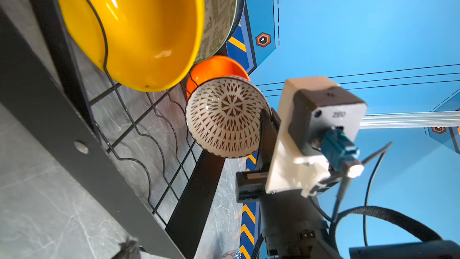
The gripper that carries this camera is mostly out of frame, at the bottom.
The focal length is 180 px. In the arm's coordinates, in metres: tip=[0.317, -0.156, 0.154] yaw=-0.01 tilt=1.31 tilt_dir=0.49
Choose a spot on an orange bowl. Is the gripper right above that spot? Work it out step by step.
Orange bowl: at (220, 66)
Spot straight below the gripper: (47, 223)
Error right in the picture ~ 0.182 m
Error up in the picture ~ 0.182 m
Picture right, in the arm's axes = (cos(yaw), sin(yaw)) = (cos(-0.01), sin(-0.01)) = (1.000, -0.010)
Picture up, in the arm's axes = (-sin(yaw), cos(yaw)) = (0.010, 1.000)
Move = error right * picture right + error up * picture up = 0.182 * (1.000, -0.010) + 0.182 * (0.010, 1.000) = (0.184, 0.180) m
Goal = tip + move = (0.317, -0.156) + (0.184, 0.180) = (0.501, 0.024) m
Length of the move = sqrt(0.184**2 + 0.180**2) = 0.257 m
Lined up (within 0.02 m)? 0.257 >= 0.02, so no
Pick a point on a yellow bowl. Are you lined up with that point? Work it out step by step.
Yellow bowl: at (153, 25)
Spot straight below the gripper: (47, 223)
Error right in the picture ~ 0.034 m
Error up in the picture ~ 0.150 m
Picture right, in the arm's axes = (cos(yaw), sin(yaw)) = (cos(-0.01), sin(-0.01)) = (1.000, -0.010)
Picture up, in the arm's axes = (-sin(yaw), cos(yaw)) = (0.010, 1.000)
Move = error right * picture right + error up * picture up = 0.034 * (1.000, -0.010) + 0.150 * (0.010, 1.000) = (0.036, 0.150) m
Goal = tip + move = (0.317, -0.156) + (0.036, 0.150) = (0.353, -0.006) m
Length of the move = sqrt(0.036**2 + 0.150**2) = 0.154 m
Lined up (within 0.02 m)? 0.154 >= 0.02, so no
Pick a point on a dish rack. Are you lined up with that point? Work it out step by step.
Dish rack: at (95, 146)
Spot straight below the gripper: (47, 223)
Error right in the picture ~ -0.017 m, ignoring height (the point only appears right of the landing spot because of the viewpoint)
Error up in the picture ~ 0.053 m
Picture right, in the arm's axes = (cos(yaw), sin(yaw)) = (cos(-0.01), sin(-0.01)) = (1.000, -0.010)
Picture up, in the arm's axes = (-sin(yaw), cos(yaw)) = (0.010, 1.000)
Move = error right * picture right + error up * picture up = -0.017 * (1.000, -0.010) + 0.053 * (0.010, 1.000) = (-0.016, 0.053) m
Goal = tip + move = (0.317, -0.156) + (-0.016, 0.053) = (0.301, -0.103) m
Length of the move = sqrt((-0.016)**2 + 0.053**2) = 0.055 m
Lined up (within 0.02 m)? 0.055 >= 0.02, so no
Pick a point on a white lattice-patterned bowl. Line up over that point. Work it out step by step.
White lattice-patterned bowl: at (227, 102)
Spot straight below the gripper: (47, 223)
Error right in the picture ~ 0.158 m
Error up in the picture ~ 0.119 m
Picture right, in the arm's axes = (cos(yaw), sin(yaw)) = (cos(-0.01), sin(-0.01)) = (1.000, -0.010)
Picture up, in the arm's axes = (-sin(yaw), cos(yaw)) = (0.010, 1.000)
Move = error right * picture right + error up * picture up = 0.158 * (1.000, -0.010) + 0.119 * (0.010, 1.000) = (0.159, 0.117) m
Goal = tip + move = (0.317, -0.156) + (0.159, 0.117) = (0.476, -0.039) m
Length of the move = sqrt(0.159**2 + 0.117**2) = 0.197 m
Lined up to begin with (within 0.02 m)? 0.197 >= 0.02, so no
